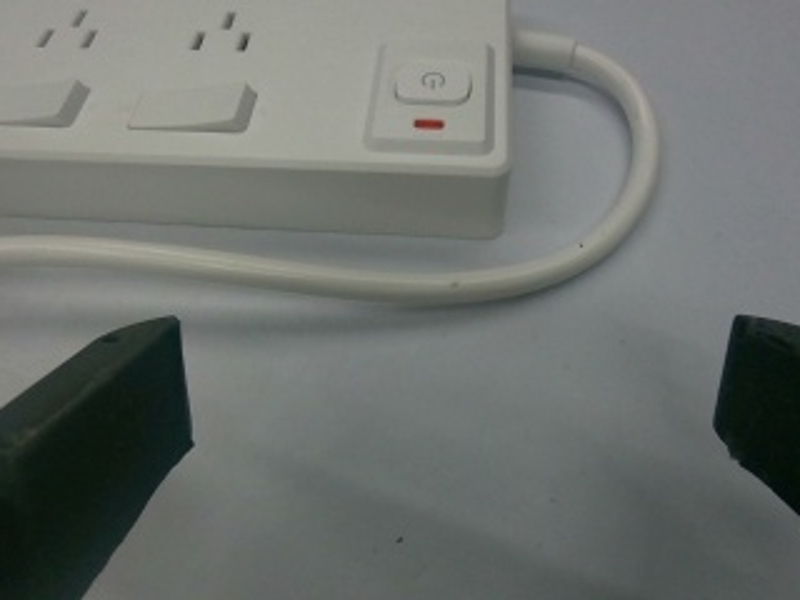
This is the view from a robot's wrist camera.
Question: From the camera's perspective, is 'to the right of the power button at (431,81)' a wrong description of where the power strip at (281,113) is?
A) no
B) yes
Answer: B

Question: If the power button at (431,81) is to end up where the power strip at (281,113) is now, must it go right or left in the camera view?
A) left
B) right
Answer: A

